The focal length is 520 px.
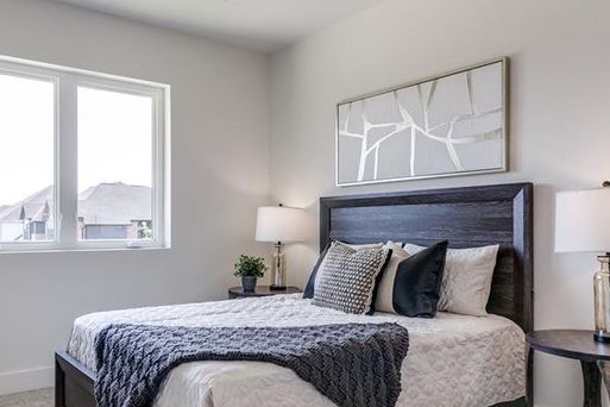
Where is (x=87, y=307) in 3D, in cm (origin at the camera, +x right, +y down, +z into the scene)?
(-160, 76, 359)

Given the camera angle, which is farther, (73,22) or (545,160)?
(73,22)

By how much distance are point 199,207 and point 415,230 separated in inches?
70.0

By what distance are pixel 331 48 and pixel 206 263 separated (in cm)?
200

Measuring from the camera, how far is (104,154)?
3.87 meters

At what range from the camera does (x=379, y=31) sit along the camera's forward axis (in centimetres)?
390

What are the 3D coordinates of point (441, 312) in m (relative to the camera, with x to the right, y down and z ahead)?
(0.75, 0.62, 3.03)

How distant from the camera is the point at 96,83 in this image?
385cm

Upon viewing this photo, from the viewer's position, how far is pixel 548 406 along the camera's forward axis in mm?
2953

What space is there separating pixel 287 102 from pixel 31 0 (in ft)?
7.12

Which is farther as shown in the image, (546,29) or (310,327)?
(546,29)

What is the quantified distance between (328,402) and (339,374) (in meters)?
0.11

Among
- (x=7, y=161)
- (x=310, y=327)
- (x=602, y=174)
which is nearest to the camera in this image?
(x=310, y=327)

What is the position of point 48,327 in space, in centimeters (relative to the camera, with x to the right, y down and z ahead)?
(-181, 87, 340)

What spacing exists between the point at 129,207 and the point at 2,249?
0.99m

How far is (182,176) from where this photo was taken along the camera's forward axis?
13.8 ft

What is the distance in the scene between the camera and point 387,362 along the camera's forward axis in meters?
2.14

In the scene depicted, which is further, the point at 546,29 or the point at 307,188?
the point at 307,188

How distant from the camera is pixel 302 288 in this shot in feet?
14.5

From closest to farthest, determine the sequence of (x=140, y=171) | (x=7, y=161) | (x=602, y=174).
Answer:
(x=602, y=174) < (x=7, y=161) < (x=140, y=171)

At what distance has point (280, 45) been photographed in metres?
4.69

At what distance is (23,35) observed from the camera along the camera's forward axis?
11.1ft

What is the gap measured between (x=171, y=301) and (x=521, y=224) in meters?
2.55
